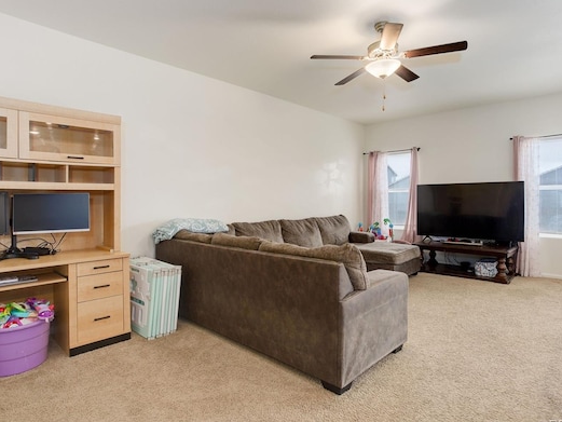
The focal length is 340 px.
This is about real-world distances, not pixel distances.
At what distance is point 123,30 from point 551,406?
13.5 ft

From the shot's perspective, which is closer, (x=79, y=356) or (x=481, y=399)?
(x=481, y=399)

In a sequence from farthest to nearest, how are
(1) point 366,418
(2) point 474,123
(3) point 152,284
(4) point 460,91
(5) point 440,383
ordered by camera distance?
(2) point 474,123 > (4) point 460,91 > (3) point 152,284 > (5) point 440,383 > (1) point 366,418

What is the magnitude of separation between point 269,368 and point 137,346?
1130 mm

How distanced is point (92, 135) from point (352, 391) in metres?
2.84

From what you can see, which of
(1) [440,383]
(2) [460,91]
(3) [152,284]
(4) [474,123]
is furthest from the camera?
(4) [474,123]

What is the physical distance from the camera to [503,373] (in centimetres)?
236

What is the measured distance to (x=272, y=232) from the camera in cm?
449

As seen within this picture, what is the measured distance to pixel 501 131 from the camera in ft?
17.5

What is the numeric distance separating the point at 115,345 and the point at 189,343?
58cm

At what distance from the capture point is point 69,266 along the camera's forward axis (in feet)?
8.20

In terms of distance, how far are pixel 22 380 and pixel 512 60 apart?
5220mm

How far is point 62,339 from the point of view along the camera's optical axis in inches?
106

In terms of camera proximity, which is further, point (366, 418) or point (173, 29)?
point (173, 29)

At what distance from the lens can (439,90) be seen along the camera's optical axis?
463 cm

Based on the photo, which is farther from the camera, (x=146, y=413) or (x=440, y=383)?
(x=440, y=383)

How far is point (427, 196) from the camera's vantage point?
5731 millimetres

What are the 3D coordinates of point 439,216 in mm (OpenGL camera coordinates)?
(2599, -85, -5600)

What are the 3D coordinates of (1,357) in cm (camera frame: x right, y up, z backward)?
(-186, -98, -223)

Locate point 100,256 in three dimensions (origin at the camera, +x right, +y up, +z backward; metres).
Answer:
(-1.44, -0.36, -2.68)

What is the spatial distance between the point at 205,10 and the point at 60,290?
2526 millimetres

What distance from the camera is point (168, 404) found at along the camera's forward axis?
1983 millimetres

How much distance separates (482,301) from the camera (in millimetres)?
3965
